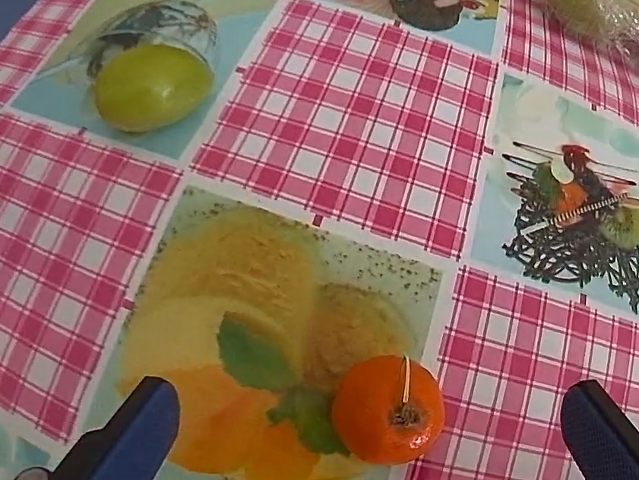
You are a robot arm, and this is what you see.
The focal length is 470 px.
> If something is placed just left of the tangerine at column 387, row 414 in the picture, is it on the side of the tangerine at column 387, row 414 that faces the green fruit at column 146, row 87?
Yes.
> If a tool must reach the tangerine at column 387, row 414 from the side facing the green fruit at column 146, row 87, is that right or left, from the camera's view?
Left.
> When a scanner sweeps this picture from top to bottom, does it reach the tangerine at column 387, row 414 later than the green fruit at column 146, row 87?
Yes.
